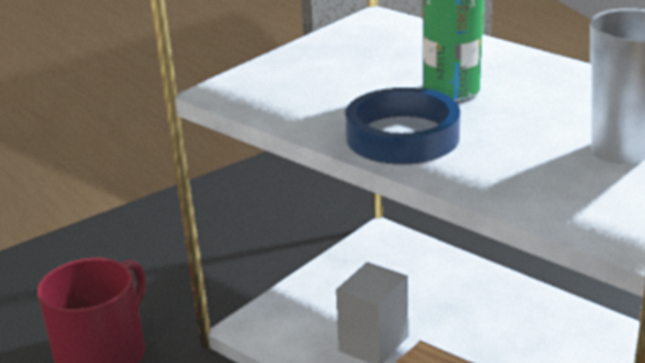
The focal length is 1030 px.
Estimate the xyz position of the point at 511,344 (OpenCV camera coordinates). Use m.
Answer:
(0.192, 0.165, 1.027)

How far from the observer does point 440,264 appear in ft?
3.80

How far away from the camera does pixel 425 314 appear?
3.539 feet

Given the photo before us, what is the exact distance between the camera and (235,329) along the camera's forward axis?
1075 millimetres

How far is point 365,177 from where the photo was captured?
0.81 meters

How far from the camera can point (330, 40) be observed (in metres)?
1.04

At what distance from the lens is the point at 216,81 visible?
3.173ft

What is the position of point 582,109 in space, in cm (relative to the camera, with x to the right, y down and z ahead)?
(22.6, -6.3, 88.4)

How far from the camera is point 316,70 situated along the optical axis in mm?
980

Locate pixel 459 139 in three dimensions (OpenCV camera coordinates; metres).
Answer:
(0.112, -0.034, 0.840)

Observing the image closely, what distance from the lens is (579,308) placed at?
107.3 cm

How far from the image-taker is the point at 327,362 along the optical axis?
40.16 inches
